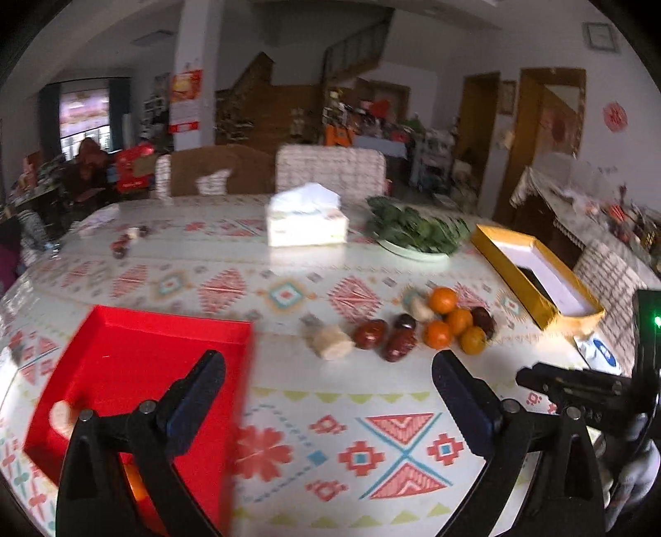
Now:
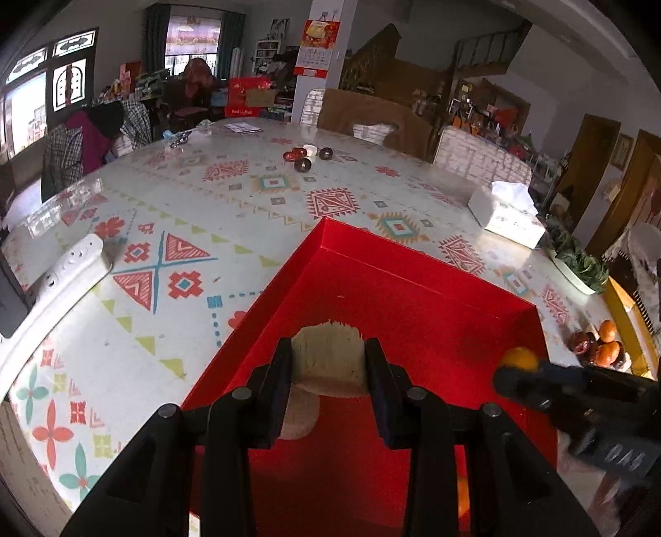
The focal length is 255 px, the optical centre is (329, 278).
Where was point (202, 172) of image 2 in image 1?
[62, 280]
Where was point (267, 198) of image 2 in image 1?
[91, 293]
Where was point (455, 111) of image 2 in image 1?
[329, 120]
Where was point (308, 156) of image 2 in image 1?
[129, 240]
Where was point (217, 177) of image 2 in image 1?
[69, 283]
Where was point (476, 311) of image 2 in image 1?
[205, 342]
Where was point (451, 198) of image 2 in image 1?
[250, 228]
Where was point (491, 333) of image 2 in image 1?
hidden
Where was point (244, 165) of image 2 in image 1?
[87, 265]
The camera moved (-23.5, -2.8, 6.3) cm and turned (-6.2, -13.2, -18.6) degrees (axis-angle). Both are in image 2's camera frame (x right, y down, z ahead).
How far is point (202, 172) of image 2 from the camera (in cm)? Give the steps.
Match in image 1: (62, 280)
Lens distortion: too large to triangulate
Depth ≈ 34.0 cm
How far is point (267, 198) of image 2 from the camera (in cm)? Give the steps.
Match in image 1: (91, 293)
Lens distortion: too large to triangulate
Depth ≈ 30.4 cm
